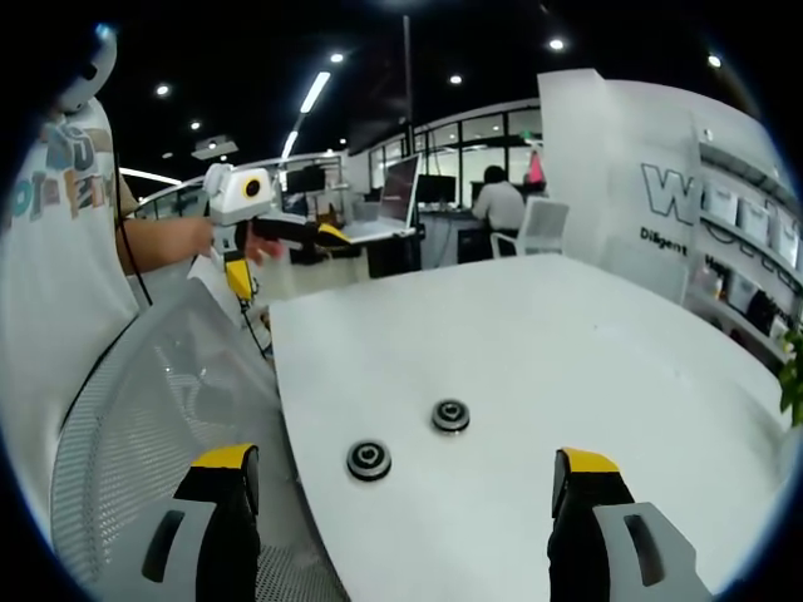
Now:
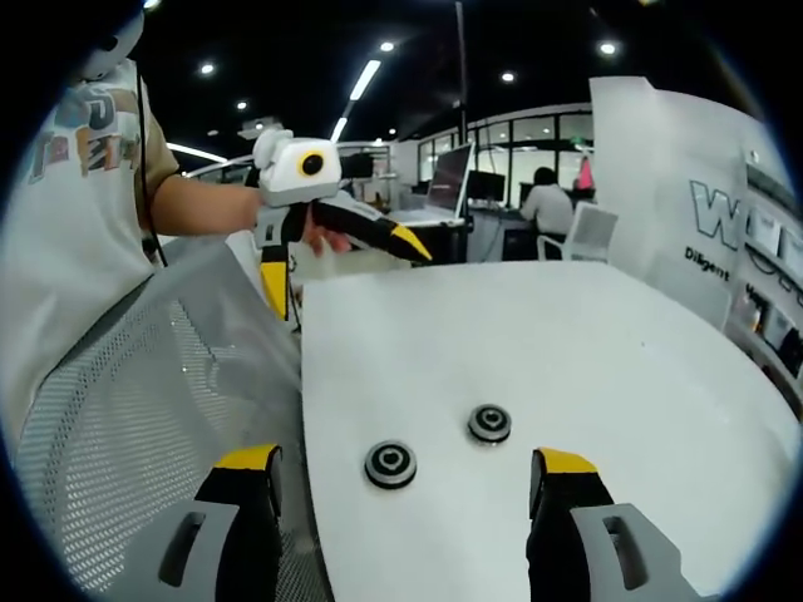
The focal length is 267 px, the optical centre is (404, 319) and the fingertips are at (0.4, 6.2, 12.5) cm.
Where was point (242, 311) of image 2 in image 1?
[218, 338]
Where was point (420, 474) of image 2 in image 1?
[395, 466]
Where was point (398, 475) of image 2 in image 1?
[375, 467]
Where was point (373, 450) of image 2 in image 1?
[352, 449]
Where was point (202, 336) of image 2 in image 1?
[175, 365]
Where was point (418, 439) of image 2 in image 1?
[389, 435]
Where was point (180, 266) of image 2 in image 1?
[161, 303]
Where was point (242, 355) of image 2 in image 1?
[220, 380]
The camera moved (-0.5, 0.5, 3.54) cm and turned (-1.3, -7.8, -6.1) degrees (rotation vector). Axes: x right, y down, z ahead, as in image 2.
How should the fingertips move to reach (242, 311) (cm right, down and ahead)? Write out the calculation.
Same point in image 1: (218, 338)
Lens distortion: too large to triangulate
Estimated depth ≈ 27.8 cm
Right of the camera ≈ -19.4 cm
Down from the camera ≈ -1.0 cm
From the fingertips = (right, down, depth) - fingertips = (-19.4, -1.0, 27.8) - (0.4, 6.2, 12.5) = (-19.8, -7.2, 15.3) cm
Would closing now pinch that exact spot? no
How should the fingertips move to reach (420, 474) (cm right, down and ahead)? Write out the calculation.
Same point in image 1: (395, 466)
Lens distortion: too large to triangulate
Estimated depth ≈ 20.0 cm
Right of the camera ≈ 1.4 cm
Down from the camera ≈ 13.2 cm
From the fingertips = (right, down, depth) - fingertips = (1.4, 13.2, 20.0) - (0.4, 6.2, 12.5) = (1.0, 7.0, 7.5) cm
Would closing now pinch that exact spot? no
